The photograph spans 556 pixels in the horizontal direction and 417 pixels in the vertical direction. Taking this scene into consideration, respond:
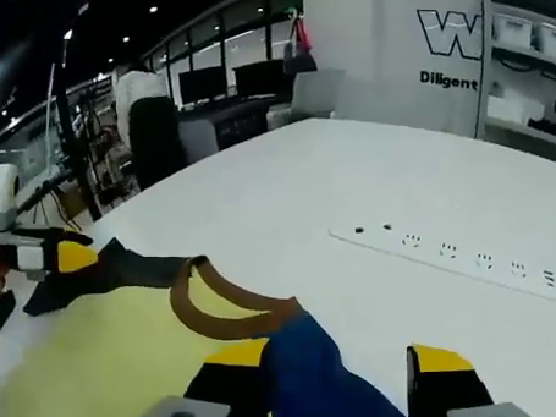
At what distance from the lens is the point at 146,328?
19.4 cm

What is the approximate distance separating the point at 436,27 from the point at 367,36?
649mm

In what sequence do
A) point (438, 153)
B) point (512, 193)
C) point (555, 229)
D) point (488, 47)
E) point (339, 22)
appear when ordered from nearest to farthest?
point (555, 229), point (512, 193), point (438, 153), point (488, 47), point (339, 22)

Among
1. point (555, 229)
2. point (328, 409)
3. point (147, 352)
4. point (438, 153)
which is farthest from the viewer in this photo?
point (438, 153)

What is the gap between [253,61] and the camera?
11.143 ft

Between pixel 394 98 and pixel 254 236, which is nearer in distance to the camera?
pixel 254 236

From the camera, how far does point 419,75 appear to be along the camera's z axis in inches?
72.65

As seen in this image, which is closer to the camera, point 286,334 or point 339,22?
point 286,334

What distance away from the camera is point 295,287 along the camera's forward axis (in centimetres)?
22.3

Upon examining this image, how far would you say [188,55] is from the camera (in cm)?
412.7

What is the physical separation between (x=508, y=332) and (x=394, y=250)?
0.143 meters

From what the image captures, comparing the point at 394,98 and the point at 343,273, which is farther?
the point at 394,98

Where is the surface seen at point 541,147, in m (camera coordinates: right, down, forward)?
(2.069, -0.579, 1.214)

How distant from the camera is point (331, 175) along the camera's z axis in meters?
0.428

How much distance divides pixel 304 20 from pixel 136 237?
8.324 feet

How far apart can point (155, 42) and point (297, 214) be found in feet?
20.152

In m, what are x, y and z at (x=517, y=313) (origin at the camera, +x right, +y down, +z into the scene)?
(0.198, 0.088, 0.133)

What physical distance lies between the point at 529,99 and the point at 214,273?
2.173 meters

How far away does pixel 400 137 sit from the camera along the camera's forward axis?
0.608 meters

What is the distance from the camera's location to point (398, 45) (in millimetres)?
1828

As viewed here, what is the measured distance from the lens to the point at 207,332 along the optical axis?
0.609 feet

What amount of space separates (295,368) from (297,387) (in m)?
0.014

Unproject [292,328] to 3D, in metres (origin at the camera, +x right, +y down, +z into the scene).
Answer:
(0.008, 0.088, 0.177)
